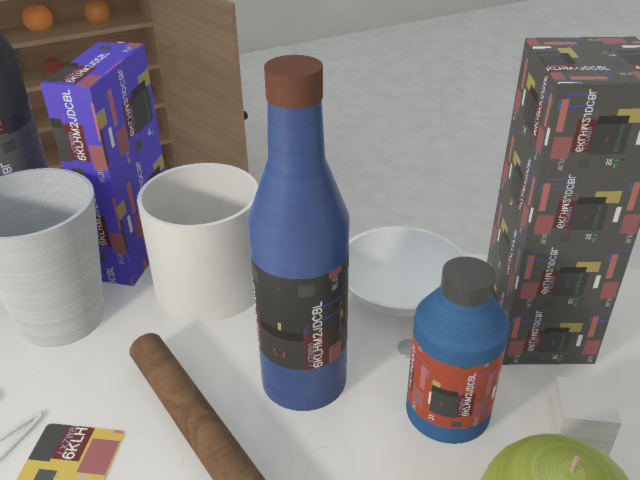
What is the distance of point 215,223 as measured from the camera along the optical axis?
47.9cm

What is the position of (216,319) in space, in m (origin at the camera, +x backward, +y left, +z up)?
(-0.528, 0.081, -0.062)

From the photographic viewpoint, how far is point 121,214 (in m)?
0.527

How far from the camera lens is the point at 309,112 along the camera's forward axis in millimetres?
347

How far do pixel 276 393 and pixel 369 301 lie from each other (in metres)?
0.099

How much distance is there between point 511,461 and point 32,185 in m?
0.385

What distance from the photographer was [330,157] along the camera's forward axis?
8.141 feet

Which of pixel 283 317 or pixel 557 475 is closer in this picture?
pixel 557 475

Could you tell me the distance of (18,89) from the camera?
49.0cm

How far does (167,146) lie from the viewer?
2385 mm

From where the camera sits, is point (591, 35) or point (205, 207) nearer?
point (205, 207)

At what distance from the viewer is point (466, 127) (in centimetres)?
266.5

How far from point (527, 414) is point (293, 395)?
15.7 cm

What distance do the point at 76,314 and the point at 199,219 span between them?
13.1cm

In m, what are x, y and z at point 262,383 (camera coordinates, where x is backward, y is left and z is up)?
(-0.473, 0.040, -0.100)

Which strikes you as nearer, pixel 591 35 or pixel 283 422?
pixel 283 422

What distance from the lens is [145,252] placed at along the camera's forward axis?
577mm

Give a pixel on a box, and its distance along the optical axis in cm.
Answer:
(109,145), 49.6 cm
